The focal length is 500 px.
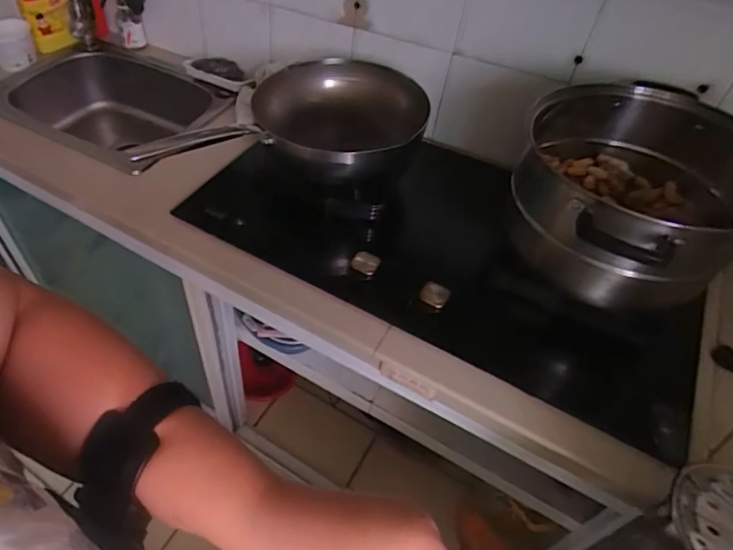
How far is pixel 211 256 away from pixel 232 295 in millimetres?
74

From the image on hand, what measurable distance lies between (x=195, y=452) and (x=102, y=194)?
2.431 feet

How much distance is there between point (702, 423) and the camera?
27.95 inches

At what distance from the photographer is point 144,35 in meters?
1.117

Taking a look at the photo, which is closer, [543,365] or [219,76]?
[543,365]

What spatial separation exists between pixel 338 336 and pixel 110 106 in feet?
3.053

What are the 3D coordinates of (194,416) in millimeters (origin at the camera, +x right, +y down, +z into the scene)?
(-99, 79, 270)

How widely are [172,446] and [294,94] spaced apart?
79.4 cm

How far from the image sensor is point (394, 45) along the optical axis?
0.958 metres

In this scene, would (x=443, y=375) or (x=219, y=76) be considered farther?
(x=219, y=76)

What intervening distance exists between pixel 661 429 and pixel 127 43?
1280mm

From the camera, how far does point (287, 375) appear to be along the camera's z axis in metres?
1.400

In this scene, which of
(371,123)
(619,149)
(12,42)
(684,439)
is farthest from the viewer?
(12,42)

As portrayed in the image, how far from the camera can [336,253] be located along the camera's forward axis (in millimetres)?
901

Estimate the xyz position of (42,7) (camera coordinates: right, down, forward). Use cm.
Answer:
(-75.2, -61.9, 102.8)

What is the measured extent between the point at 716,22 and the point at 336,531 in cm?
90.5

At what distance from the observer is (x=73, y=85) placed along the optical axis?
43.48 inches

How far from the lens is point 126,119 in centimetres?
119.2

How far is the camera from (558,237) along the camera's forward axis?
27.45 inches

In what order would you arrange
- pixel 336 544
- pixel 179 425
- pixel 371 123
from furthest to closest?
pixel 371 123, pixel 179 425, pixel 336 544

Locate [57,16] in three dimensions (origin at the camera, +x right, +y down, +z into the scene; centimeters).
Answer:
(-73.0, -60.8, 105.2)

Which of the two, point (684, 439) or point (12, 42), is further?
point (12, 42)

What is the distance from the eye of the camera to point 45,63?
1066 mm
